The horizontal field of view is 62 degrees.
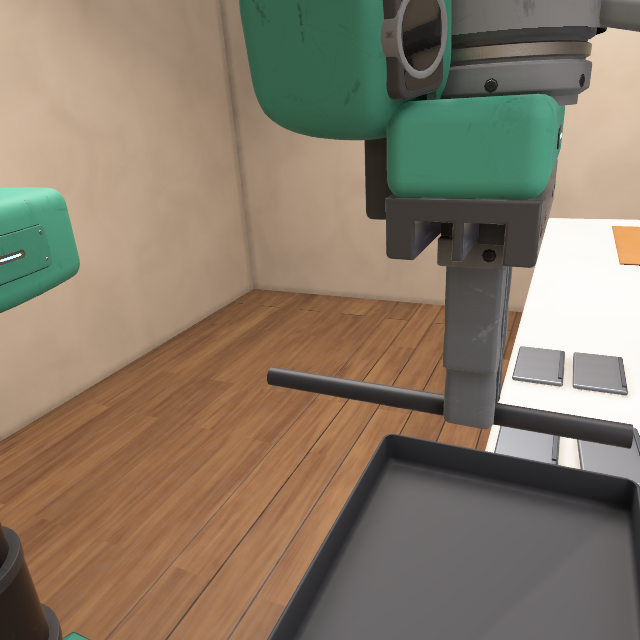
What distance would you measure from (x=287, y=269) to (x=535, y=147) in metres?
3.230

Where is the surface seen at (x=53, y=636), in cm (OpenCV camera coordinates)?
(-34.4, 40.8, 68.3)

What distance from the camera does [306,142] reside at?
9.817 feet

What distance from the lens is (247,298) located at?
334.3 cm

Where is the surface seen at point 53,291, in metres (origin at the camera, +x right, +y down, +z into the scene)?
(-1.073, -0.115, 2.134)

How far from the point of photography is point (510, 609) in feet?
1.220

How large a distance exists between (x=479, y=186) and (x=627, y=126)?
2.680m

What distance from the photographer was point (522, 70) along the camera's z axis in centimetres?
16.2

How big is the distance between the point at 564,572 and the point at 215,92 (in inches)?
119.54

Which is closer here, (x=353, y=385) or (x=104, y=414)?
(x=353, y=385)

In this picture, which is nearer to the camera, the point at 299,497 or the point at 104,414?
the point at 299,497

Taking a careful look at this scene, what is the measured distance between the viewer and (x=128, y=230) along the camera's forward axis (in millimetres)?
2466

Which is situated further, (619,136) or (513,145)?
(619,136)

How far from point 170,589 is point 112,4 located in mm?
2282

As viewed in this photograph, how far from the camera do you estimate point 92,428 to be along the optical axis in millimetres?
2031

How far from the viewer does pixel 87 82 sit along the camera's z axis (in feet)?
7.162

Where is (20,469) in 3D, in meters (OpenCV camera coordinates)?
(-1.027, 0.512, 1.816)

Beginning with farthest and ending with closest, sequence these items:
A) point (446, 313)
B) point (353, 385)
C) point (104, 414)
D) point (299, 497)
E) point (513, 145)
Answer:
point (104, 414) → point (299, 497) → point (353, 385) → point (446, 313) → point (513, 145)

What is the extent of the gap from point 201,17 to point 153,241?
4.026 ft

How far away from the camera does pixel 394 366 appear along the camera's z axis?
234.6 centimetres

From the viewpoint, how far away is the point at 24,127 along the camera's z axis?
1954mm

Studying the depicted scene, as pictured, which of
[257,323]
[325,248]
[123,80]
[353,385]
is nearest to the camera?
[353,385]

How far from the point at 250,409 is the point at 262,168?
166.1cm
